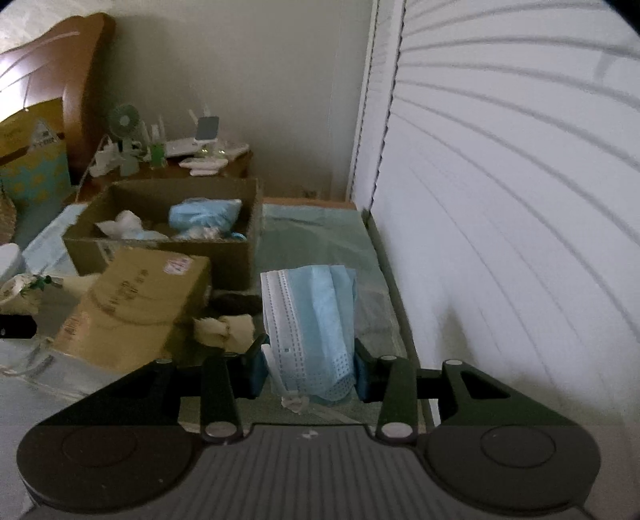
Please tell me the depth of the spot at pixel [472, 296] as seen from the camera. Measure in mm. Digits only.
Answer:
184
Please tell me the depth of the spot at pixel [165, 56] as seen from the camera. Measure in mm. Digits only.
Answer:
692
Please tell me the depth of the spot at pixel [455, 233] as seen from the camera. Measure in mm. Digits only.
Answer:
213
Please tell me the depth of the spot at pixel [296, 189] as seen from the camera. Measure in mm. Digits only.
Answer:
1012
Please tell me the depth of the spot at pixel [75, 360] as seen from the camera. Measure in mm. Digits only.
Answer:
151
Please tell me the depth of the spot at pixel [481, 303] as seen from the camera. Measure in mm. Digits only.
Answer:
173
